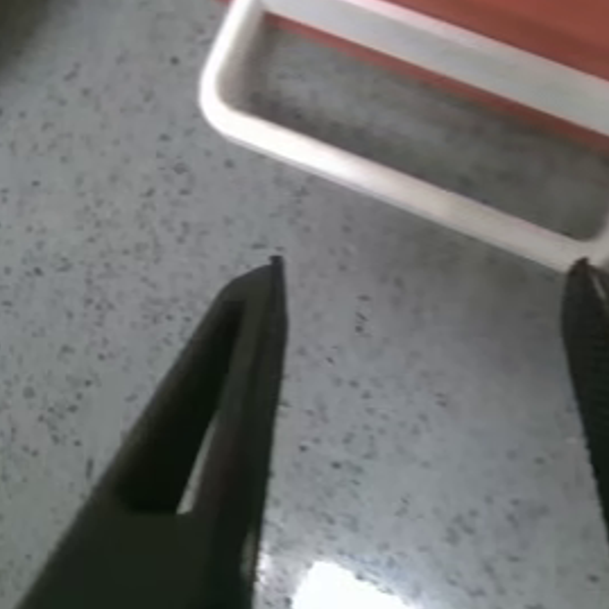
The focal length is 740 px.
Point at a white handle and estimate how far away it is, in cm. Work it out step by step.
Location: (356, 16)
Opposite edges: (398, 205), (461, 31)
Apparent size = sqrt((461 - 398)^2 + (205 - 31)^2) = 185 px
True size: about 5.8 cm
Distance from the camera = focal length * true size / apparent size = 740 * 5.8 / 185 = 23.2 cm
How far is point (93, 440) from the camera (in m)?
0.292
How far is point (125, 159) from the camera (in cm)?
29.9
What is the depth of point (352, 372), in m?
0.284
